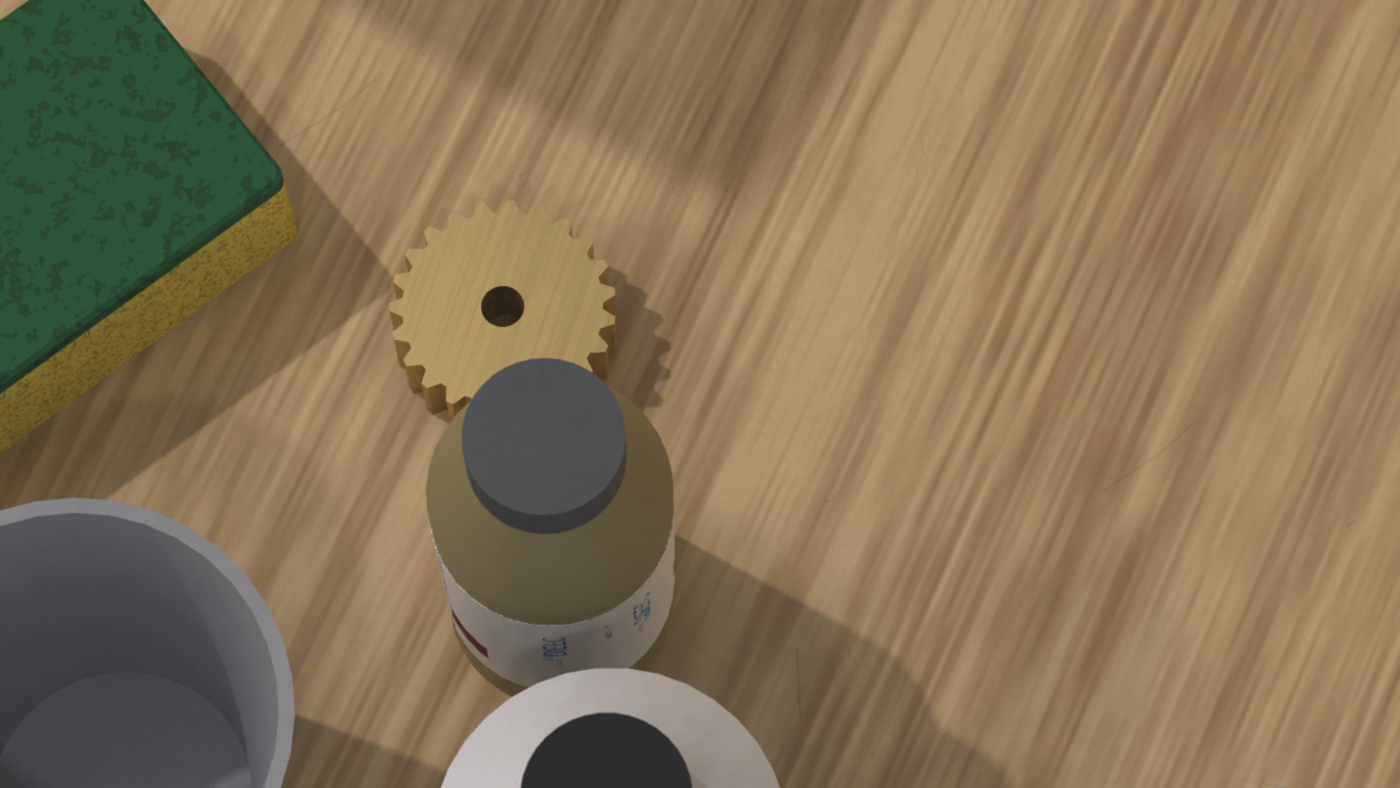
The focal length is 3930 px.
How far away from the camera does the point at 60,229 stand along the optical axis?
0.814 m

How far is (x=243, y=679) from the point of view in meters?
0.783

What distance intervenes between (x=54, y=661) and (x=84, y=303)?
74 millimetres

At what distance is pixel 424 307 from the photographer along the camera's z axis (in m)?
0.829

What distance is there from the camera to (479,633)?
78.3 cm

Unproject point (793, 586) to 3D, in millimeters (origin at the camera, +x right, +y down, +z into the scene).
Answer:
(20, 41, 830)

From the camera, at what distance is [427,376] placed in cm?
82.4

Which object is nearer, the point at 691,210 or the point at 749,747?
the point at 749,747

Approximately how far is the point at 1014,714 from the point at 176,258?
0.651 ft

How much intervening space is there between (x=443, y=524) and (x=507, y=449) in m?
0.034

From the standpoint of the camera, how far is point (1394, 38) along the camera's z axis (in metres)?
0.869

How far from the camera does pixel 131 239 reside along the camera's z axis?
0.813 meters

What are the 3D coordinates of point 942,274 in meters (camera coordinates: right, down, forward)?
(0.053, -0.026, 0.852)

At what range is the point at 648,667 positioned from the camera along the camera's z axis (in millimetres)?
825

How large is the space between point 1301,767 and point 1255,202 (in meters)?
0.125

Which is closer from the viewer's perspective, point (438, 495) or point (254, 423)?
point (438, 495)

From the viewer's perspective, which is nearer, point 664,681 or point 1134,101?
point 664,681

